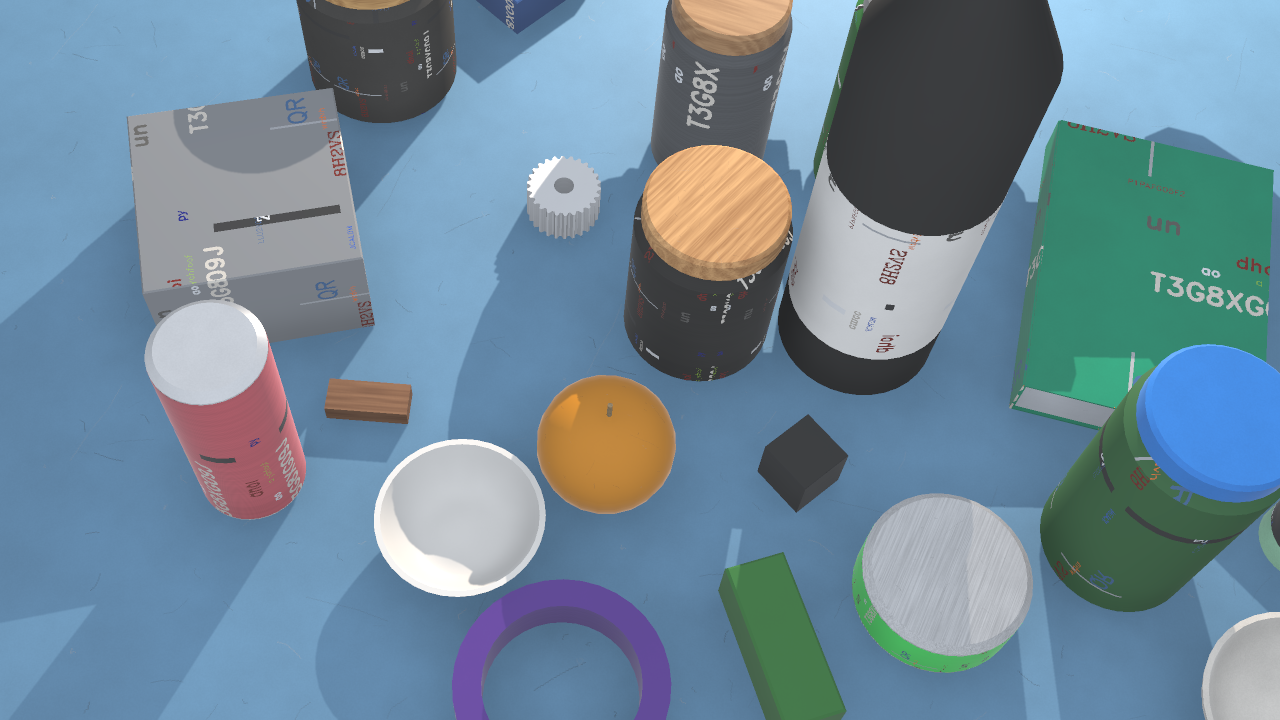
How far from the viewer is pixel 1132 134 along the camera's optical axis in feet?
2.97

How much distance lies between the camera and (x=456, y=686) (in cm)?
68.2

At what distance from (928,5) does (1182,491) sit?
0.24 metres

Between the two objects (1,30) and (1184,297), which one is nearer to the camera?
(1184,297)

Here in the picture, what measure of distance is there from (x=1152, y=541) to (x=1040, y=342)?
0.15 meters

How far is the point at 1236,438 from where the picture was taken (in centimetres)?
63.0

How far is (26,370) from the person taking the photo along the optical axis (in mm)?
775

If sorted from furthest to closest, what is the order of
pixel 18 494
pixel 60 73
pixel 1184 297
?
pixel 60 73 > pixel 1184 297 > pixel 18 494

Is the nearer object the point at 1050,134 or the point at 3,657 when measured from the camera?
the point at 3,657

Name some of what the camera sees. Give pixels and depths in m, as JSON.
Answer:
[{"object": "jar", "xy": [1167, 479], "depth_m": 0.637}, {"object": "bowl", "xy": [459, 517], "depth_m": 0.745}]

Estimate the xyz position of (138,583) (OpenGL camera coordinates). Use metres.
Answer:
(-0.248, -0.111, -0.721)

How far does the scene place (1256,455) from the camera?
2.056 feet

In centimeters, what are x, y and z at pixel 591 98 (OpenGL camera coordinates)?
(-3.0, 16.0, -89.0)

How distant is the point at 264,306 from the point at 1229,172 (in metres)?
0.56

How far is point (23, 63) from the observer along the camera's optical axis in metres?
0.88

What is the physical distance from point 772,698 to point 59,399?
40.2 cm

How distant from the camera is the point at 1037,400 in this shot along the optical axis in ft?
2.60

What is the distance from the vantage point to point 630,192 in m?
0.86
